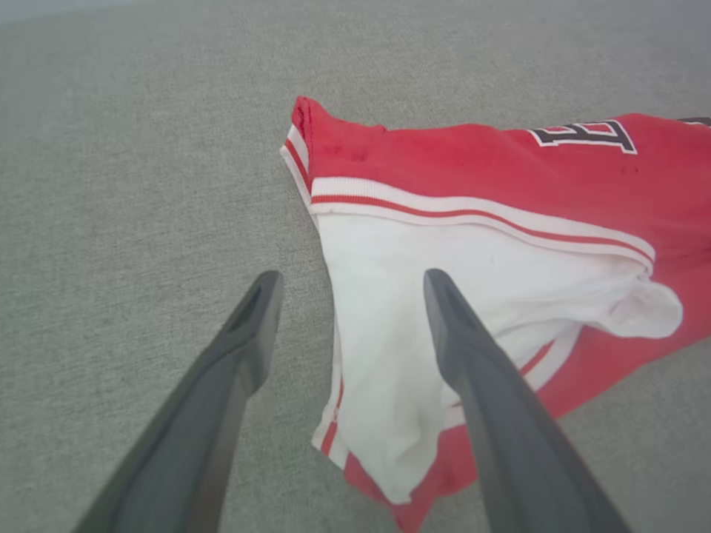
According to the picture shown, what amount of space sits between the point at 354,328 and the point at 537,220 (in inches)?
4.28

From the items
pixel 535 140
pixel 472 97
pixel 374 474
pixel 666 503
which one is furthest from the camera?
pixel 472 97

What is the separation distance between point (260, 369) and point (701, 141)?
30.6 centimetres

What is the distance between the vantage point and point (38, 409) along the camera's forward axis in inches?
6.15

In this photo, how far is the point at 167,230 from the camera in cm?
19.3

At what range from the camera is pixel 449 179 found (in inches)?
7.55

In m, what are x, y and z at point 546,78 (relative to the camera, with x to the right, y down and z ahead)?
(0.145, -0.142, 0.262)

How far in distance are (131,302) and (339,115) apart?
162mm

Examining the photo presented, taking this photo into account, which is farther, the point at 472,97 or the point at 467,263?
the point at 472,97

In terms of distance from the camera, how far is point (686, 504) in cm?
16.1

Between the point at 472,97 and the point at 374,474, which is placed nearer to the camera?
the point at 374,474

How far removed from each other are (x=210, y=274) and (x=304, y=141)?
8.5 centimetres

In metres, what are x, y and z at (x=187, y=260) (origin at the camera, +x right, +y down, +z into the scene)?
(-0.085, -0.003, 0.186)

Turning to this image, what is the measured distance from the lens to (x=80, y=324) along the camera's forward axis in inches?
6.74

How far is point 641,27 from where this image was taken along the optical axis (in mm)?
312

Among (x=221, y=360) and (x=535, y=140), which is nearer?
(x=221, y=360)

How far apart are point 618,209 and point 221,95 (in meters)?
0.256

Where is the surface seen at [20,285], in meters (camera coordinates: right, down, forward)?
(-0.165, 0.009, 0.178)

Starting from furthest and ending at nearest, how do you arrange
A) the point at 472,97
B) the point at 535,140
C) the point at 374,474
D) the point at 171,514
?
1. the point at 472,97
2. the point at 535,140
3. the point at 374,474
4. the point at 171,514

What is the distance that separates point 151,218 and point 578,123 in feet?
0.912

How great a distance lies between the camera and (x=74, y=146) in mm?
218

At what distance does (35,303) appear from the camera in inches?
6.87

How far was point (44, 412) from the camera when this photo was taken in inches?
6.13
